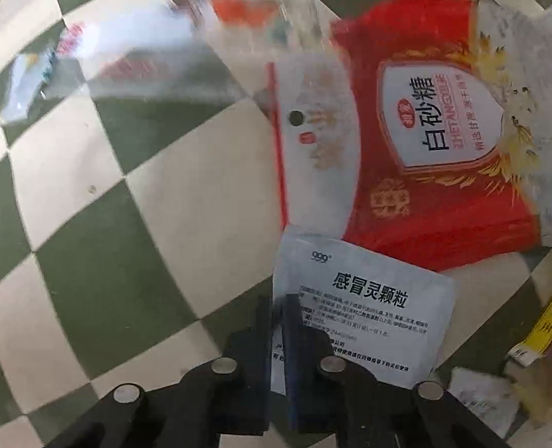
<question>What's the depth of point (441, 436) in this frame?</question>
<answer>50 millimeters</answer>
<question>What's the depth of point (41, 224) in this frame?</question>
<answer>149 millimeters</answer>
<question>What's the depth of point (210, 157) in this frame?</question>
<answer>151 millimeters</answer>
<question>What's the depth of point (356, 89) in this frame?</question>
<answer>153 millimeters</answer>
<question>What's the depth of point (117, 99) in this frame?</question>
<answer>158 millimeters</answer>
